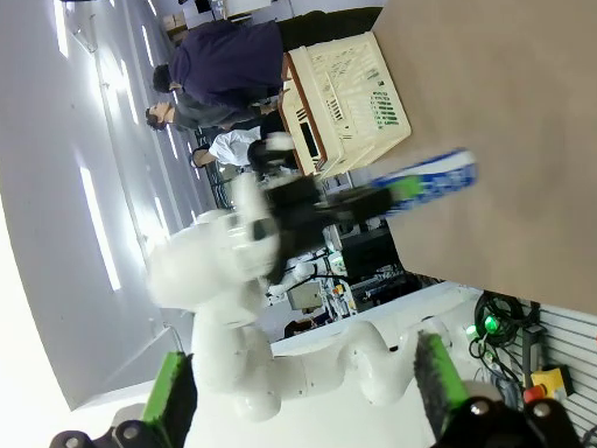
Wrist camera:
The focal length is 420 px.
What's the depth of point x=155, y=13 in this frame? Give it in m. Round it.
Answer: 6.12 m, roughly.
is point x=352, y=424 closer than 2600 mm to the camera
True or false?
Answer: True.
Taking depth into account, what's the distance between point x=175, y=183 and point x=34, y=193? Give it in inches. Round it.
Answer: About 136 in apart.
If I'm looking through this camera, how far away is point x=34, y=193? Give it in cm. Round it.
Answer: The camera is 227 cm from point x=34, y=193.
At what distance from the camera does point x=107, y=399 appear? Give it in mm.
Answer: Its depth is about 2002 mm.
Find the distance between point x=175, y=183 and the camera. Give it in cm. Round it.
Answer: Depth: 571 cm.
